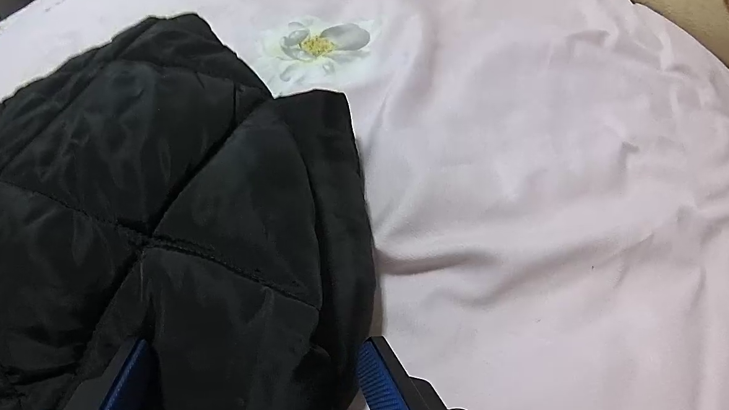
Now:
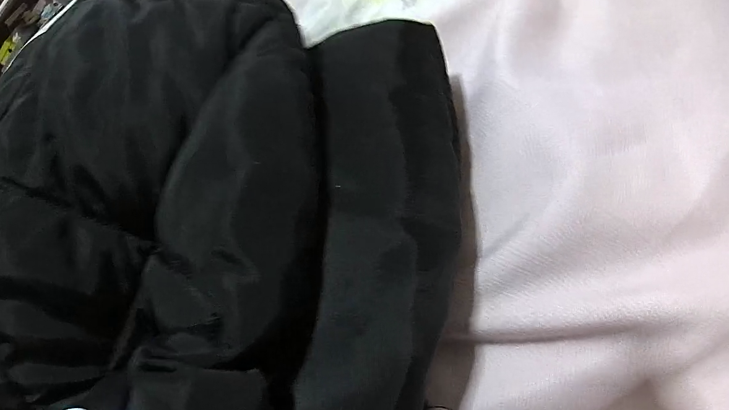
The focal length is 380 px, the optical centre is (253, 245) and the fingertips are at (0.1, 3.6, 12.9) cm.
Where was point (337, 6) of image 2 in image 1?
[275, 68]
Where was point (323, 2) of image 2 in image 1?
[266, 64]
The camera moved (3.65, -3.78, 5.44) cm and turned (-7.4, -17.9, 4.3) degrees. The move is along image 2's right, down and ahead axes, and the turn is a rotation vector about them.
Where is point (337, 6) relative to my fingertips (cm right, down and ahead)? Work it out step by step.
In image 1: (275, 68)
Lens distortion: too large to triangulate
Estimated depth ≈ 15.8 cm
Right of the camera ≈ 4.2 cm
Down from the camera ≈ -11.8 cm
From the fingertips = (right, down, depth) - fingertips = (4.2, -11.8, 15.8) - (0.1, 3.6, 12.9) = (4.1, -15.4, 2.9) cm
Between the fingers? no
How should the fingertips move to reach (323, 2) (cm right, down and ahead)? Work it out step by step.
In image 1: (266, 64)
Lens distortion: too large to triangulate
Estimated depth ≈ 16.6 cm
Right of the camera ≈ 3.7 cm
Down from the camera ≈ -12.6 cm
From the fingertips = (right, down, depth) - fingertips = (3.7, -12.6, 16.6) - (0.1, 3.6, 12.9) = (3.6, -16.2, 3.7) cm
Between the fingers? no
